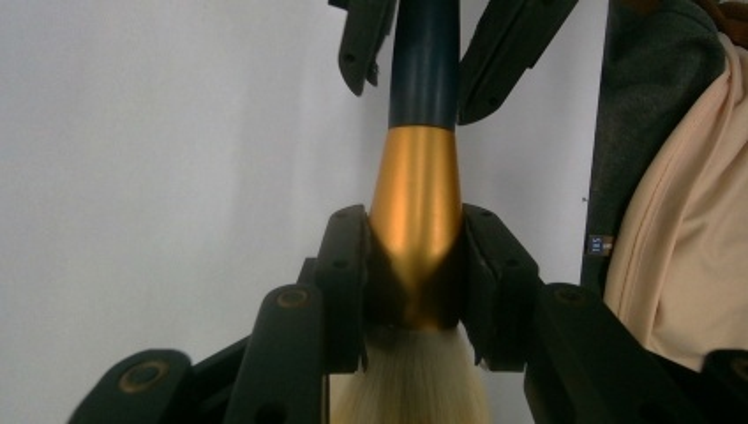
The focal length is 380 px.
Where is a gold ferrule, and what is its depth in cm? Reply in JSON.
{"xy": [413, 297], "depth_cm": 7.4}
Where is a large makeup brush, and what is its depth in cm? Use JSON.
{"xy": [417, 387], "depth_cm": 6.8}
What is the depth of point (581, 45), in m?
0.185
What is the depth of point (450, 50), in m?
0.081
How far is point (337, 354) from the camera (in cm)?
6.6
